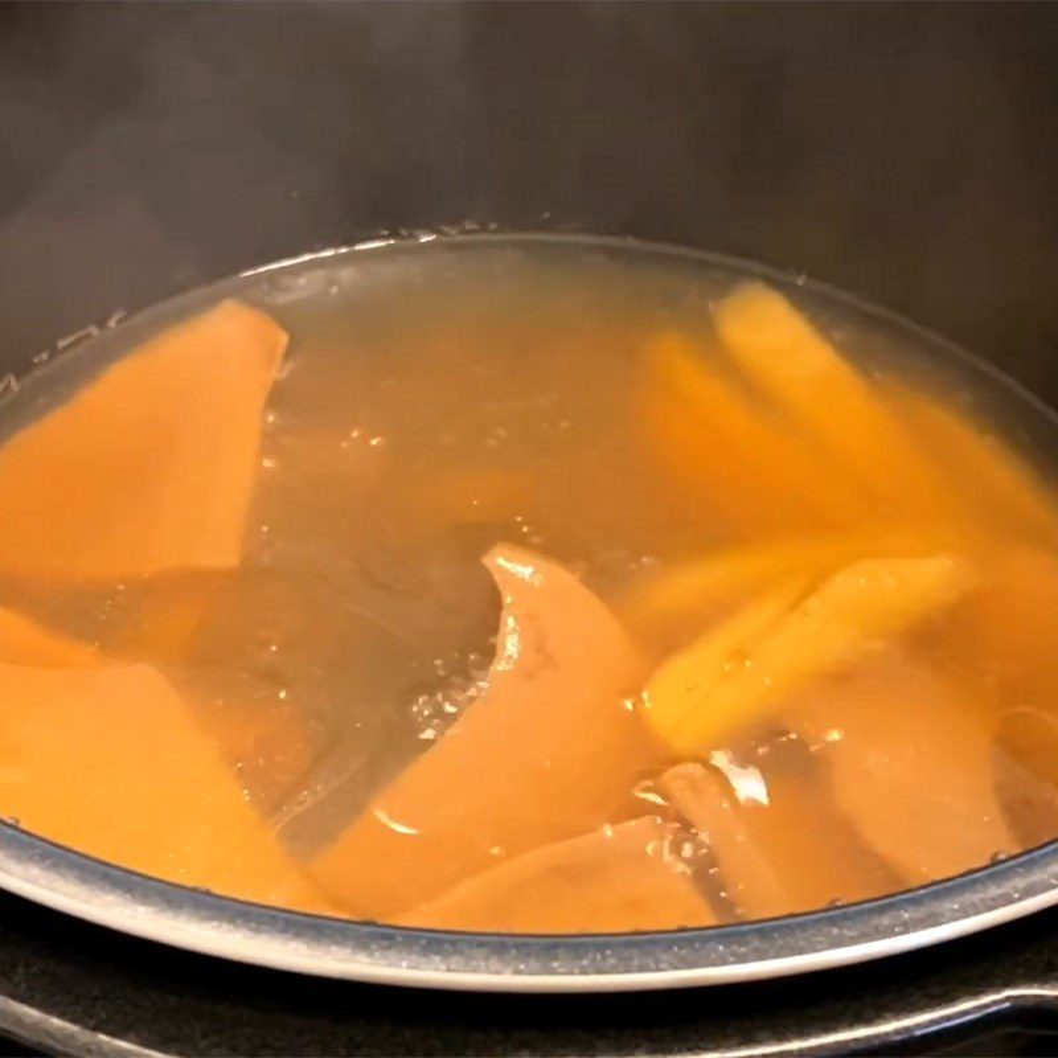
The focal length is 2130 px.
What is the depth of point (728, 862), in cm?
33.4
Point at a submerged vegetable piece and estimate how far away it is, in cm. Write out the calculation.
Pixel: (505, 753)
Endpoints: (370, 917), (611, 615)
Size in pixels = sqrt((611 - 370)^2 + (917 - 615)^2) = 386 px
Physical size ≈ 6.3 cm
Distance from the camera = focal length * physical size / size in pixels = 2130 * 6.3 / 386 = 34.8 cm
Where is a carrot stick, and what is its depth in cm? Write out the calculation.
Pixel: (791, 647)
Endpoints: (648, 721), (958, 560)
Size in pixels = sqrt((958 - 648)^2 + (721 - 560)^2) = 349 px
Physical size ≈ 6.1 cm
Distance from the camera = focal length * physical size / size in pixels = 2130 * 6.1 / 349 = 37.2 cm
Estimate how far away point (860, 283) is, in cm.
47.9
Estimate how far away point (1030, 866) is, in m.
0.276
